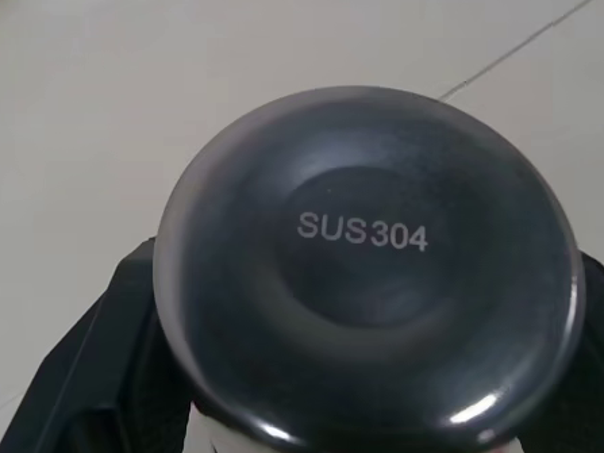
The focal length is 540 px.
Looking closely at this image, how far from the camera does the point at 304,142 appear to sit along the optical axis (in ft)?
0.221

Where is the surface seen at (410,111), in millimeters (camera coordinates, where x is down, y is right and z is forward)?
(-15, 14, 70)

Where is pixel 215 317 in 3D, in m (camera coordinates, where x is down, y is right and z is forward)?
(0.010, -0.009, 0.059)

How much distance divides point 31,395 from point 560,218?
65mm

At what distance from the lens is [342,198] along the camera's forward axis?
64 millimetres

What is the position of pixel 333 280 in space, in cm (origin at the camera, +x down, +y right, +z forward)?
(0.6, 0.3, 6.1)

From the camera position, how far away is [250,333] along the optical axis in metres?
0.058

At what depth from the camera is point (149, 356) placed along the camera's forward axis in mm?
62

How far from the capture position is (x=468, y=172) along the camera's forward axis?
0.065 metres

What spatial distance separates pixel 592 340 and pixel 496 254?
15 millimetres

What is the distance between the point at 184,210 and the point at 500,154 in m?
0.040

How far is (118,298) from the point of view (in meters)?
0.069

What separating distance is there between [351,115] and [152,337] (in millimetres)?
37

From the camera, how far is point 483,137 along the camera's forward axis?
0.068 m

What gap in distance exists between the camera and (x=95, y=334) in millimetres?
64

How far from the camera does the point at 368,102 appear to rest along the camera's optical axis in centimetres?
7.2
